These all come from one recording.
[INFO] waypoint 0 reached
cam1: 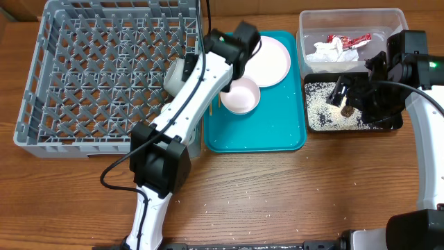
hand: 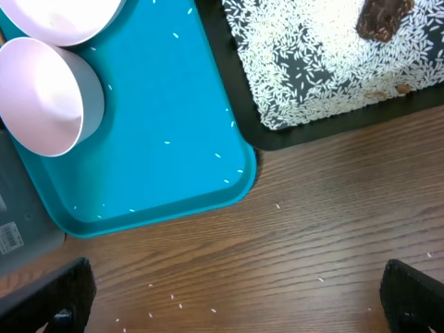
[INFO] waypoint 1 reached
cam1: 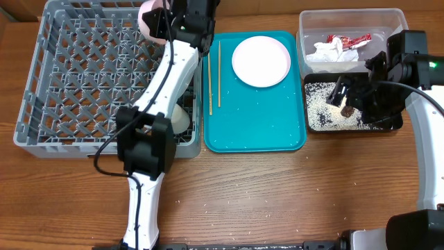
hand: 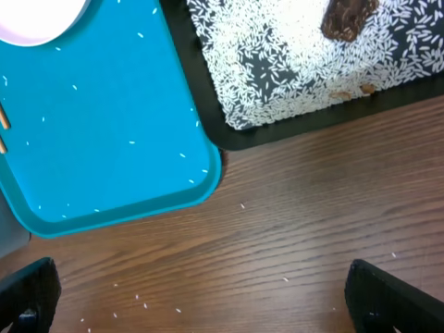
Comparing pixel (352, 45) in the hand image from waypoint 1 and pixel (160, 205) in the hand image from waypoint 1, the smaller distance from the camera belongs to pixel (352, 45) in the hand image from waypoint 1.
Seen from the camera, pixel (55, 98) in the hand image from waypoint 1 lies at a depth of 0.324 m.
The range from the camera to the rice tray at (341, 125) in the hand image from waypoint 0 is 0.250 m.
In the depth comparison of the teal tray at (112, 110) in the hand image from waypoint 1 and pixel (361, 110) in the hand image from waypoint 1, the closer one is pixel (361, 110) in the hand image from waypoint 1.
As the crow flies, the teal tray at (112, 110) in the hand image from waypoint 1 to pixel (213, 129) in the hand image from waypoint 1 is 0.116 m.
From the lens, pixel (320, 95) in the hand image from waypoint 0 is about 0.258 m away.
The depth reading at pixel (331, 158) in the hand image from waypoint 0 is 0.275 m.
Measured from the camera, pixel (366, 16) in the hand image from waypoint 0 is 0.222 m away.
